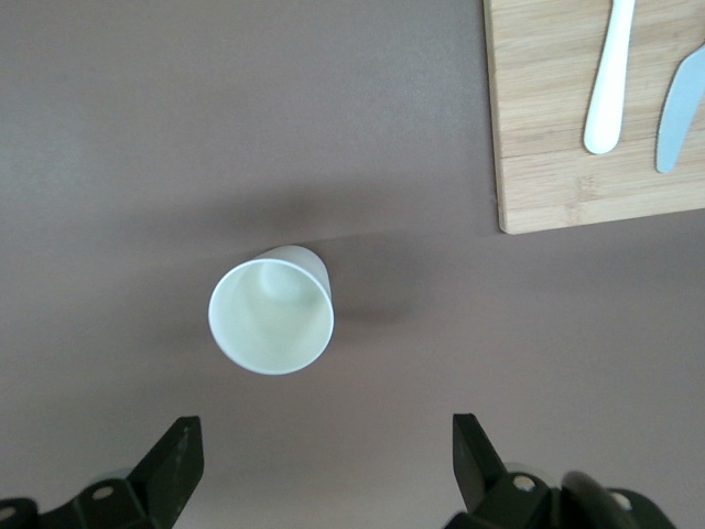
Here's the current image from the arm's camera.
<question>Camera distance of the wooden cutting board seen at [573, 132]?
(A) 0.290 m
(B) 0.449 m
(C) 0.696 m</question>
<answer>A</answer>
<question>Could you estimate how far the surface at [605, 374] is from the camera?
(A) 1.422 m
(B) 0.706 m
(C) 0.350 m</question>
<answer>C</answer>
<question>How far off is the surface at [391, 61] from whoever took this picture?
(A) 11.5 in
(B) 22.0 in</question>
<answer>A</answer>
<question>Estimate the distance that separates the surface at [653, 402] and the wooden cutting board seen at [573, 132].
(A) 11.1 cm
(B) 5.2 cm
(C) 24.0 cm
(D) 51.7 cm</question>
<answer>C</answer>
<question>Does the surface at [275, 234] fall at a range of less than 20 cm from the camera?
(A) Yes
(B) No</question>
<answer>B</answer>
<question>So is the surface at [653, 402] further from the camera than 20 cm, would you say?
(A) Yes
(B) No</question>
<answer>A</answer>
